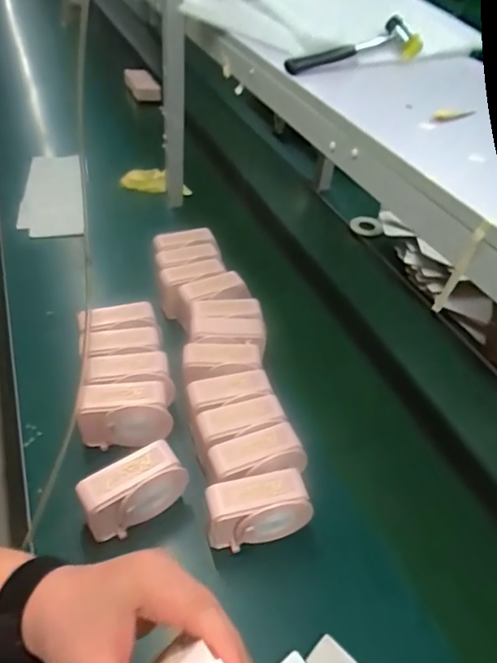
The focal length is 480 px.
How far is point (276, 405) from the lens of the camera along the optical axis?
27.62 inches

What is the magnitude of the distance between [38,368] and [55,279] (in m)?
0.219

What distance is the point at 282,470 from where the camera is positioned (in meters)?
0.617

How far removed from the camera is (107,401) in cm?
67.7

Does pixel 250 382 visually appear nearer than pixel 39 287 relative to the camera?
Yes

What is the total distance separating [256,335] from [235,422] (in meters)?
0.177

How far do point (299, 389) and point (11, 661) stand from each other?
1.542m

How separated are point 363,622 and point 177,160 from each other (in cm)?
97.9

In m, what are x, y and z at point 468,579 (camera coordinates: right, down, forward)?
(0.293, 0.330, 0.643)

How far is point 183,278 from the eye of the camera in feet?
2.885

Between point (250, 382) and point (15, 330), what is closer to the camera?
point (250, 382)

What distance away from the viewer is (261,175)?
1509 millimetres

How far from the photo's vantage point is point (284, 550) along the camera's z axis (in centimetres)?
68.5

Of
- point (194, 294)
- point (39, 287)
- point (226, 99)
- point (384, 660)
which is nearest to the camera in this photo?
point (384, 660)

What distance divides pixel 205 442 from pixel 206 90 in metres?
1.097

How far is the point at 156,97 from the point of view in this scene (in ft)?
4.978

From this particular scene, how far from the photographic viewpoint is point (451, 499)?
674 mm

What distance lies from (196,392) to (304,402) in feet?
3.799

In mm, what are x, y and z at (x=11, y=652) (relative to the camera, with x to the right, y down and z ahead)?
(-145, 196, 296)

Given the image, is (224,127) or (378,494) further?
(224,127)

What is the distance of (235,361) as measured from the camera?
75.3 centimetres

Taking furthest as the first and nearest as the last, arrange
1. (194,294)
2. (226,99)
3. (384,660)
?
(226,99) → (194,294) → (384,660)

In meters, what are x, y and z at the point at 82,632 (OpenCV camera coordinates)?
(-0.097, 0.176, 0.284)
